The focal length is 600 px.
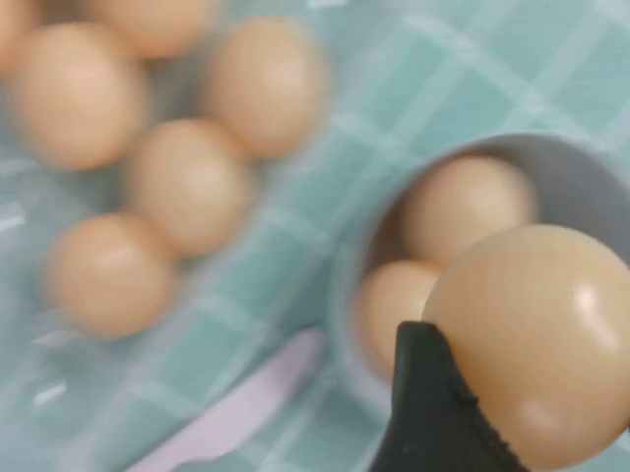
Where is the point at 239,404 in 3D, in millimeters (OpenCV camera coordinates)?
(-41, 87, 321)

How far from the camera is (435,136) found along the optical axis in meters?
0.29

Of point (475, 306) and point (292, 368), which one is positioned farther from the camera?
point (292, 368)

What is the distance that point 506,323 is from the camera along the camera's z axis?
0.359ft

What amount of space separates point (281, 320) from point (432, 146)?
0.12 meters

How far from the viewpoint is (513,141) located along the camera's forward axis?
0.23 metres

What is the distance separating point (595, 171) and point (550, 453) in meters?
0.16

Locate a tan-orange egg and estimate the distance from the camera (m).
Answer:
(536, 339), 0.107 m

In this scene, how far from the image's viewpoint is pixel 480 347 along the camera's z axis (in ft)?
0.36

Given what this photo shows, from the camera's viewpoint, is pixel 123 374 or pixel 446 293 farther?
pixel 123 374

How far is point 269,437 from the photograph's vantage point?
0.32m

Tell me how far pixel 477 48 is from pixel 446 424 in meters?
0.25

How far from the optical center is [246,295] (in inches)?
12.22

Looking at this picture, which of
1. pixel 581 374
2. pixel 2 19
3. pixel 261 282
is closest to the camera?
pixel 581 374

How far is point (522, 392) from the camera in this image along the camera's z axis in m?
0.11

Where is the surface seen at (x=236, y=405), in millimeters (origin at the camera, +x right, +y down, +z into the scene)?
(-43, 88, 321)

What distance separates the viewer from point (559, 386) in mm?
105

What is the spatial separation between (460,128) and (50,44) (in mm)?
183
